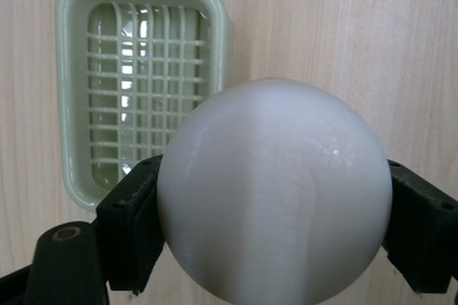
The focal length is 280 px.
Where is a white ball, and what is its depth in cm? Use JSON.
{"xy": [274, 190], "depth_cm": 6.9}
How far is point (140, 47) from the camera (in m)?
0.152
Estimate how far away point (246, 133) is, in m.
0.068
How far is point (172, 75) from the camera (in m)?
0.155
